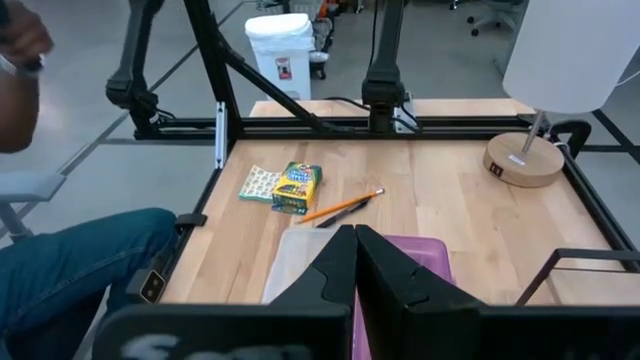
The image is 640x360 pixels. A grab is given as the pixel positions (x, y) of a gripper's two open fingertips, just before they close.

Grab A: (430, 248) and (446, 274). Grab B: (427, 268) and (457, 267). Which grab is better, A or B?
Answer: B

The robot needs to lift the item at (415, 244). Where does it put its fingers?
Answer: [[423, 264], [447, 242]]

